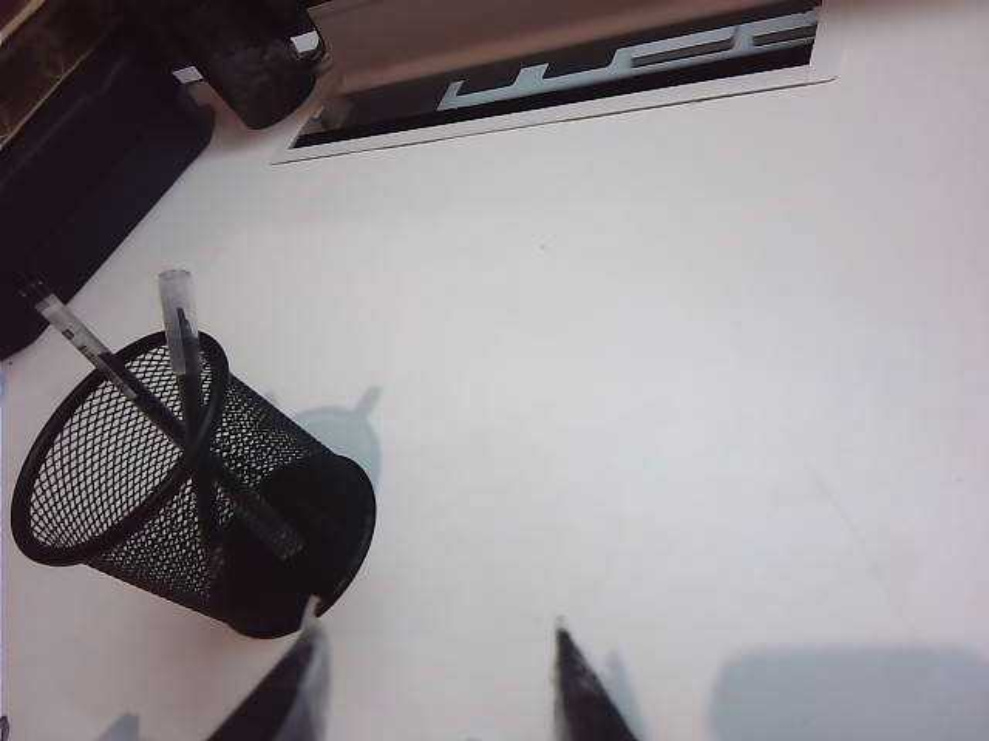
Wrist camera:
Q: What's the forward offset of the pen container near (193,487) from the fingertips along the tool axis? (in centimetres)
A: 10.8 centimetres
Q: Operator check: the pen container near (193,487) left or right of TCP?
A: left
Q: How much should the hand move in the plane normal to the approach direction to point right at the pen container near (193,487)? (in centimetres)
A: 9.2 centimetres left / 6.9 centimetres down
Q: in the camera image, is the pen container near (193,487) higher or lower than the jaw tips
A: higher
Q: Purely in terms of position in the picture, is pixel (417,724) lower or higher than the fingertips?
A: lower
